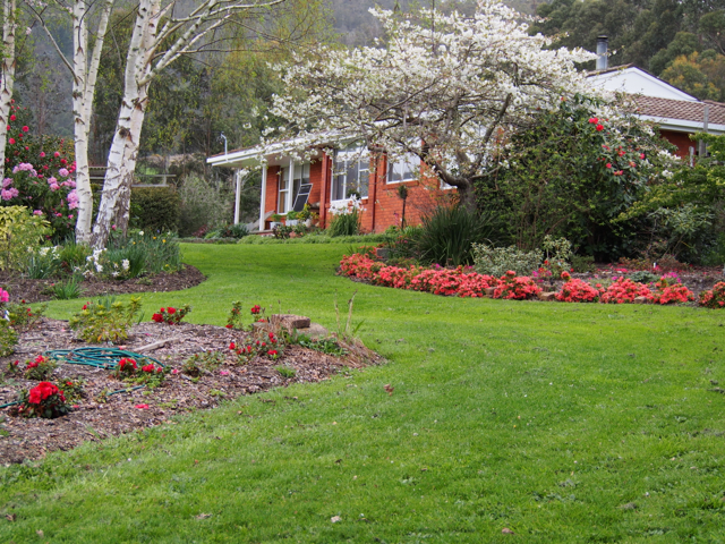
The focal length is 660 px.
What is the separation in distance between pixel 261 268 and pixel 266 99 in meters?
24.2

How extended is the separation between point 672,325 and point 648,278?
10.5ft

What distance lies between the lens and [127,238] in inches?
475

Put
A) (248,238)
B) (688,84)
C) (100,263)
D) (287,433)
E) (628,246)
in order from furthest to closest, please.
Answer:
(688,84), (248,238), (628,246), (100,263), (287,433)

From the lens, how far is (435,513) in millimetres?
3105

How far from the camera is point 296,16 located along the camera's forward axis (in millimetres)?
13727

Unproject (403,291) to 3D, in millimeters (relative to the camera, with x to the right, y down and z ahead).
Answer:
(672, 322, 10758)

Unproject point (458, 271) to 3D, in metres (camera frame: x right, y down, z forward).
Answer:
(1.58, -0.01, 10.91)

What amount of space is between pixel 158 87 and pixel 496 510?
1391 inches

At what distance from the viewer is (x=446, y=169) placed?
46.3ft

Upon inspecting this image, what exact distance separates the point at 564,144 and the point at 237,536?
441 inches

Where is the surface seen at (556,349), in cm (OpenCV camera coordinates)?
(183, 73, 623)

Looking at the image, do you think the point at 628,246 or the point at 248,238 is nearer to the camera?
the point at 628,246

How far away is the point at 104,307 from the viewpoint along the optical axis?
5859 mm

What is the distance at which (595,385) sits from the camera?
5117mm

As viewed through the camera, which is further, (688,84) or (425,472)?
(688,84)

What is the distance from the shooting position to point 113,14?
90.8 feet

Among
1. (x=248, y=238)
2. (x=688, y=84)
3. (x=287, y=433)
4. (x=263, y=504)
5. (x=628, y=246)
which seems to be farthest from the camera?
(x=688, y=84)

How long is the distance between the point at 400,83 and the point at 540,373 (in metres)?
8.64

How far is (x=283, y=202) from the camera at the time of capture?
2725 cm

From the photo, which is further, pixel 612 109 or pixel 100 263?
pixel 612 109

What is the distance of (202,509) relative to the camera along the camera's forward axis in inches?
121

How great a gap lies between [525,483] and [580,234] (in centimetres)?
975
